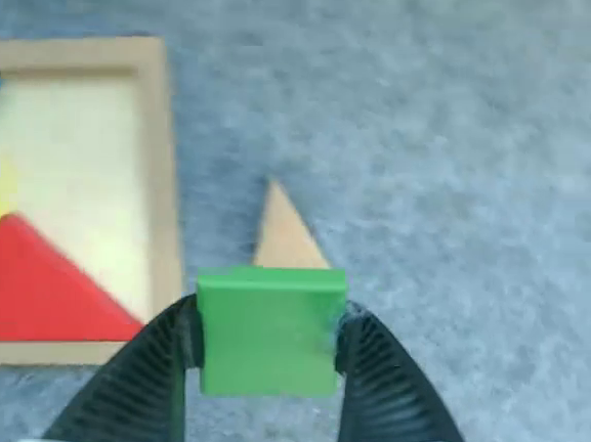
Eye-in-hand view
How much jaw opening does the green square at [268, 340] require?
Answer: approximately 3.4cm
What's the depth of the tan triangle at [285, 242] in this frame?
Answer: approximately 17.1cm
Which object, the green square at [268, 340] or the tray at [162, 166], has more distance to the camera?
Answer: the tray
